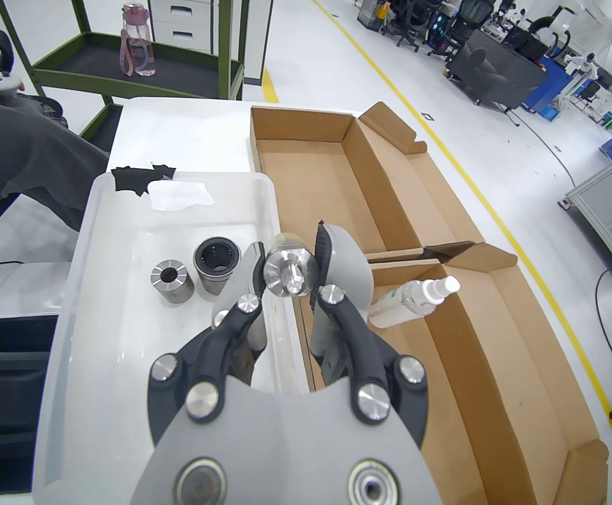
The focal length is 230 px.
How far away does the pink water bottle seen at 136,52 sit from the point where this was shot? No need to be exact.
It's about 75 centimeters away.
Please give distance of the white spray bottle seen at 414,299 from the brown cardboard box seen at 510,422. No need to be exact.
Around 18 centimeters.
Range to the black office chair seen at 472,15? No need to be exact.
It's roughly 266 centimeters from the lens.
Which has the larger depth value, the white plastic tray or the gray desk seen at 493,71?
That would be the gray desk.
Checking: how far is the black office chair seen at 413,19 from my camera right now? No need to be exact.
Approximately 297 centimeters.
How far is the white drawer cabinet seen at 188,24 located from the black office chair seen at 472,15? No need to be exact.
It comes to 366 centimeters.
